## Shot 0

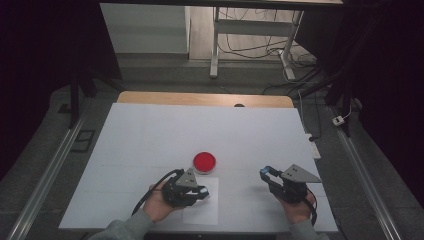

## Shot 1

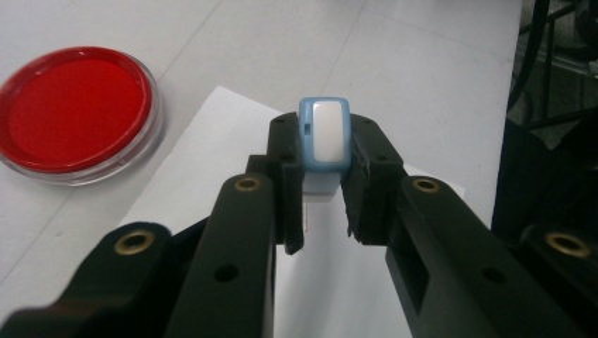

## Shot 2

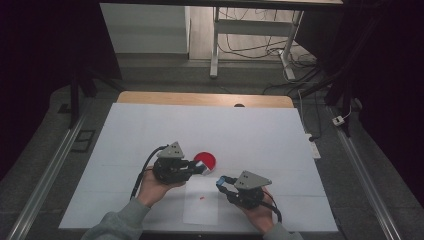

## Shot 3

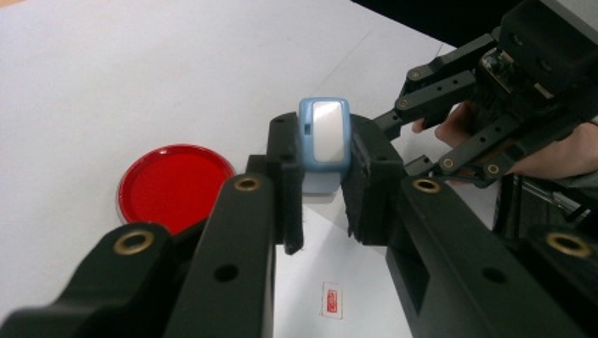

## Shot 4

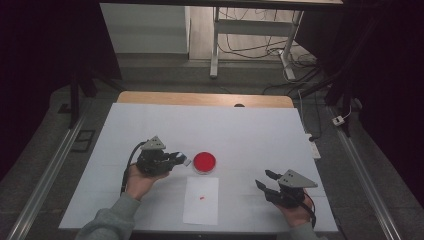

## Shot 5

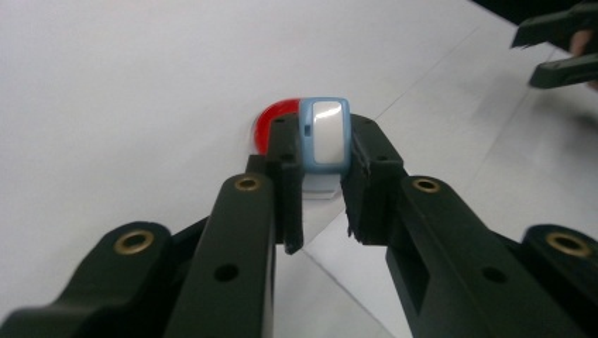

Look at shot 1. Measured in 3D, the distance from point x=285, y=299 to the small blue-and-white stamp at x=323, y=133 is 80 millimeters.
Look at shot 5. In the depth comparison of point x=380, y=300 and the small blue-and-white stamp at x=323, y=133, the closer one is the small blue-and-white stamp at x=323, y=133.
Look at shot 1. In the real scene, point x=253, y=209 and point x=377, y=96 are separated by 139 millimeters, point to point.
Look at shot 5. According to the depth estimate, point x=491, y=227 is 227 millimeters from the camera.
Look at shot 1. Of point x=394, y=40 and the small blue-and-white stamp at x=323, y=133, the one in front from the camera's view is the small blue-and-white stamp at x=323, y=133.
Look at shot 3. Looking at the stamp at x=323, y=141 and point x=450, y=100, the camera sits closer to the stamp at x=323, y=141.
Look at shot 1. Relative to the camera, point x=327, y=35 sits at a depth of 203 millimeters.
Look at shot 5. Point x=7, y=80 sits 205 millimeters from the camera.
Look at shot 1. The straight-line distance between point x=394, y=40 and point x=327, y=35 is 45 millimeters.
